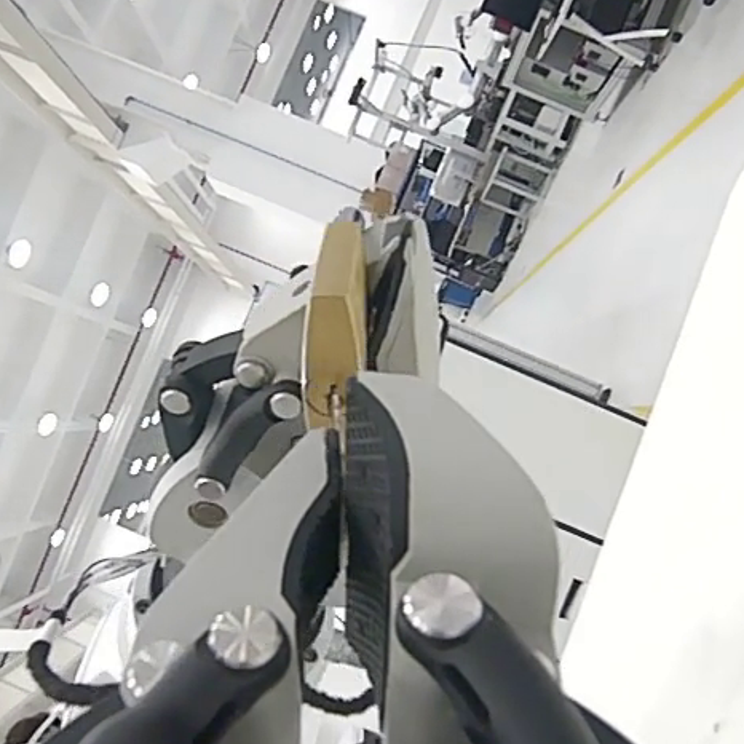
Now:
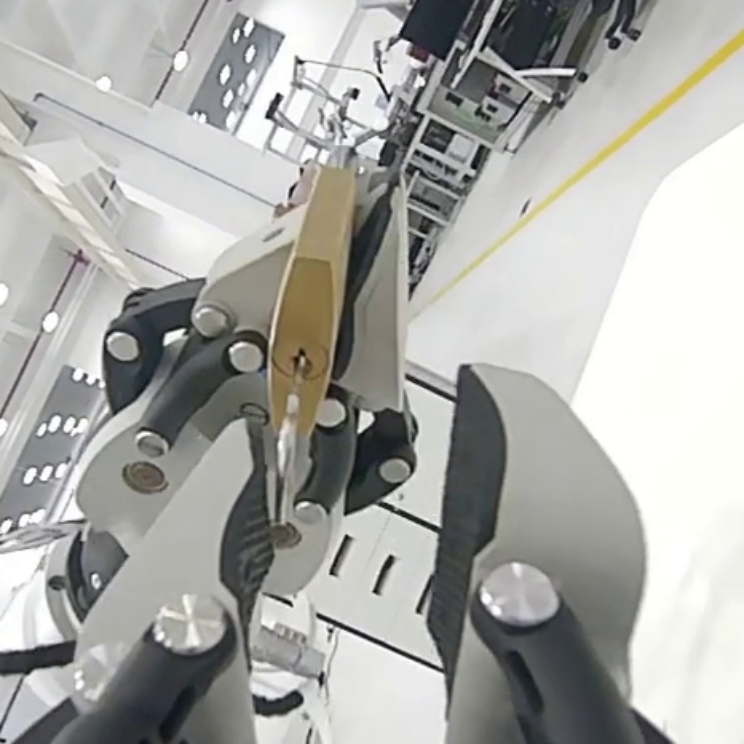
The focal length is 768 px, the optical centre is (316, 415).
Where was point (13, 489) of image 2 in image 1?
[121, 480]
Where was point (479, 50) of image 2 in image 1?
[565, 17]
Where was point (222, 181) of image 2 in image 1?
[309, 170]
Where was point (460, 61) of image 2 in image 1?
[546, 30]
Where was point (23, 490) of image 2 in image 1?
[130, 481]
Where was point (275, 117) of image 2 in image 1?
[359, 102]
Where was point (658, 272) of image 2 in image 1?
out of view
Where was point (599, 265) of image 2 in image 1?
[706, 233]
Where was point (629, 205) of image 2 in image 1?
[737, 168]
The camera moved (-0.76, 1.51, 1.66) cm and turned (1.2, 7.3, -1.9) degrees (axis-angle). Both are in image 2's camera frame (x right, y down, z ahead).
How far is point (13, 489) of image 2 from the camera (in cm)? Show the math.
Same point in image 1: (121, 480)
Lens distortion: small
Corrected for the turn = (121, 480) rotated by (-1.2, -7.3, 1.9) degrees = (10, 491)
Disparity in x = 10 - 13 = -3 px, too small to triangulate
Depth: about 663.4 cm
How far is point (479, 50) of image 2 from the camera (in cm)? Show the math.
Same point in image 1: (565, 17)
Lens distortion: small
Corrected for the turn = (565, 17) rotated by (-1.2, -7.3, 1.9) degrees = (471, 56)
Disparity in x = 471 - 479 = -8 px, too small to triangulate
Depth: about 446.5 cm
